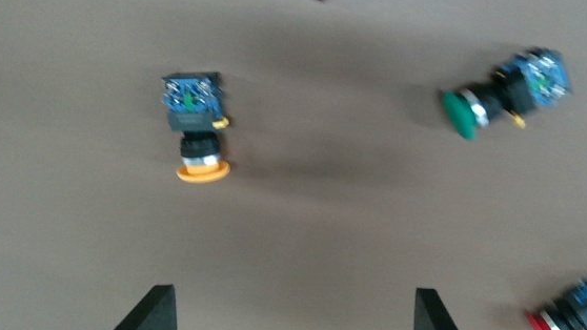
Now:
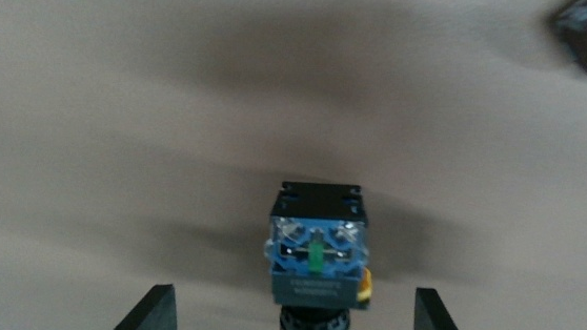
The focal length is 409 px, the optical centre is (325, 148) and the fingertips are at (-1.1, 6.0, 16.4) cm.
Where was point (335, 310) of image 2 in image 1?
[203, 132]
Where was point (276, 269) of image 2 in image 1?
[169, 110]
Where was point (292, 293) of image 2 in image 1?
[179, 123]
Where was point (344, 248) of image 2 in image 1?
[202, 95]
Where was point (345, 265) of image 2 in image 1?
[204, 105]
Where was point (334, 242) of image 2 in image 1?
[195, 92]
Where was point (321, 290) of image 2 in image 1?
[193, 120]
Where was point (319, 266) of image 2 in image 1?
[190, 107]
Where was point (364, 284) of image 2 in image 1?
[218, 119]
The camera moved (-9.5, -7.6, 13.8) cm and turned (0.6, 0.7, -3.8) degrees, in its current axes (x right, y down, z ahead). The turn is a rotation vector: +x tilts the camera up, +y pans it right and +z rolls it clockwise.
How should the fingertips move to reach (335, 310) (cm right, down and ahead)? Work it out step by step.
In image 1: (203, 132)
Lens distortion: small
With the camera's turn undone = (203, 132) rotated by (-0.6, -0.7, 3.8) degrees = (199, 128)
Disparity in y = 128 - 310 = -182 px
Pixels from centre = 128 - 148 = -20 px
Depth = (focal length * move down - pixels from centre * move ahead) / disparity = (409 * (-7.6) - (-20) * 13.8) / (-182) = (-3108.4 - (-276)) / (-182) = -2832.4 / (-182) = 15.6 cm
Right of the camera = (x - centre x) * depth / focal length = (335 - 325) * 15.6 / 409 = 0.4 cm
Down from the camera = (y - centre y) * depth / focal length = (310 - 148) * 15.6 / 409 = 6.2 cm
From the fingertips = (right, down, depth) - fingertips = (0.4, 6.2, 15.6) - (-1.1, 6.0, 16.4) = (1.5, 0.2, -0.8) cm
Would closing now pinch that exact spot? yes
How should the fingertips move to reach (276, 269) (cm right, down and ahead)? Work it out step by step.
In image 1: (169, 110)
Lens distortion: small
With the camera's turn undone = (169, 110) rotated by (-0.6, -0.7, 3.8) degrees = (166, 104)
Disparity in y = 104 - 269 = -165 px
Pixels from centre = 104 - 148 = -44 px
Depth = (focal length * move down - pixels from centre * move ahead) / disparity = (409 * (-7.6) - (-44) * 13.8) / (-165) = (-3108.4 - (-607.2)) / (-165) = -2501.2 / (-165) = 15.2 cm
Right of the camera = (x - centre x) * depth / focal length = (276 - 325) * 15.2 / 409 = -1.8 cm
Down from the camera = (y - centre y) * depth / focal length = (269 - 148) * 15.2 / 409 = 4.5 cm
From the fingertips = (right, down, depth) - fingertips = (-1.8, 4.5, 15.2) - (-1.1, 6.0, 16.4) = (-0.7, -1.5, -1.2) cm
Would closing now pinch that exact spot? maybe
